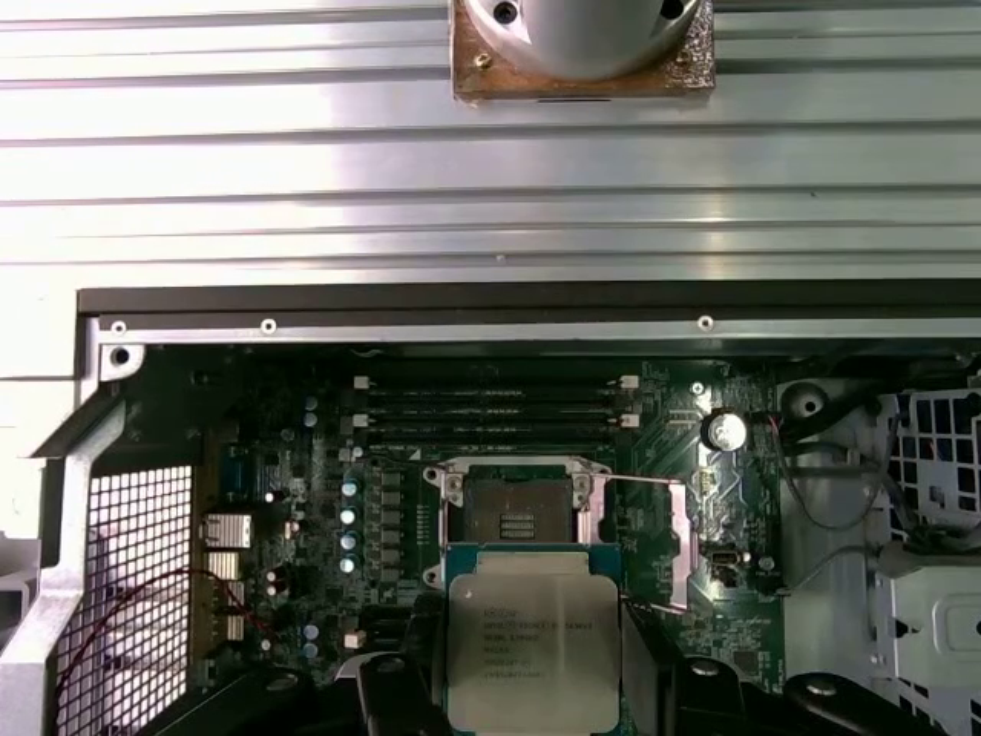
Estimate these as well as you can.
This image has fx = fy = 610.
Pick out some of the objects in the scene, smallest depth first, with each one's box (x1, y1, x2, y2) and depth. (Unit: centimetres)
1. silver coin cell battery: [700, 411, 748, 452]; 32.8 cm
2. metal CPU socket: [464, 478, 575, 543]; 33.0 cm
3. black RAM slot: [366, 425, 619, 445]; 33.5 cm
4. black RAM slot: [363, 385, 624, 403]; 33.5 cm
5. black RAM slot: [365, 416, 619, 435]; 33.6 cm
6. black RAM slot: [365, 403, 619, 422]; 33.6 cm
7. black RAM slot: [366, 437, 610, 466]; 33.6 cm
8. green motherboard: [221, 351, 785, 692]; 33.9 cm

